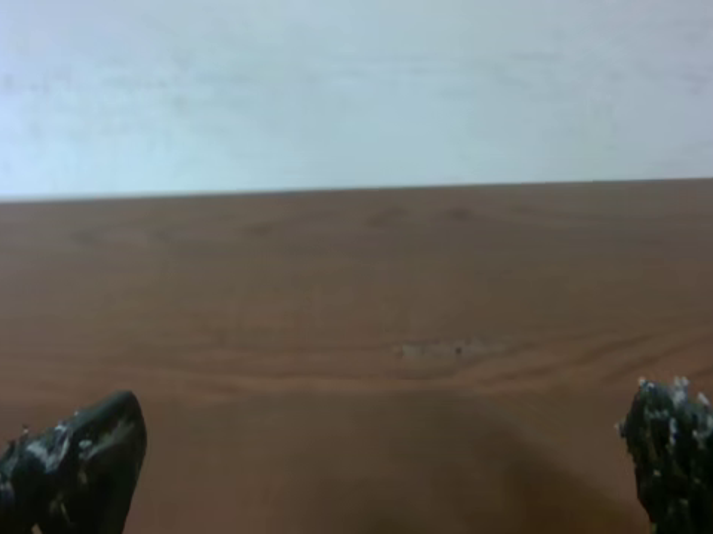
Q1. I need to know if the spot at pixel (375,263) is closer than 60 centimeters to the camera. Format: JSON
A1. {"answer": true}

Q2. I need to know if the spot at pixel (262,79) is closer than 130 centimeters to the camera. Format: JSON
A2. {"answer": true}

Q3. I need to know if the spot at pixel (526,114) is closer than 38 centimeters to the camera. Format: JSON
A3. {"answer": false}

Q4. I need to know if the spot at pixel (235,215) is closer than 100 centimeters to the camera. Format: JSON
A4. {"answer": true}

